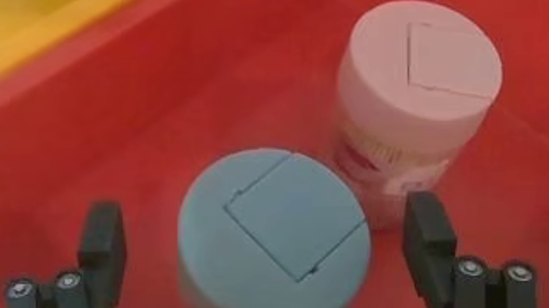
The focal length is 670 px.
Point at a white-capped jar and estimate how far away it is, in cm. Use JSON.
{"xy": [420, 74], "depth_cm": 20.6}
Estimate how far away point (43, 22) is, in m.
0.227
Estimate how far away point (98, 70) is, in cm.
23.1
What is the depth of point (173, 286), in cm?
24.4
